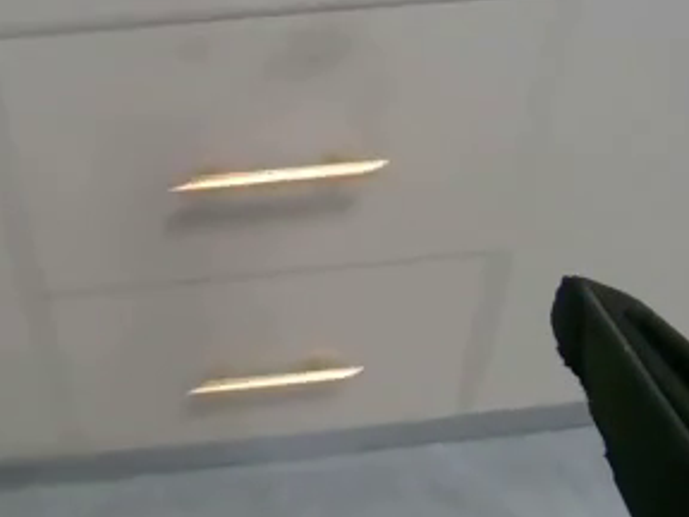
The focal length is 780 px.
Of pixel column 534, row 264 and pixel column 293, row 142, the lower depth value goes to pixel column 293, row 142.
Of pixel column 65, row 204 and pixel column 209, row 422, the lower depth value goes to pixel column 65, row 204.
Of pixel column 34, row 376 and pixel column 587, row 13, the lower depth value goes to pixel column 587, row 13.
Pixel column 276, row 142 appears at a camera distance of 59.8 centimeters.
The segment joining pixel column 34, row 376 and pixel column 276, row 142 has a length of 32.2 centimeters.
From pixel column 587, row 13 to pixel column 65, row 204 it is 40.2 centimeters.
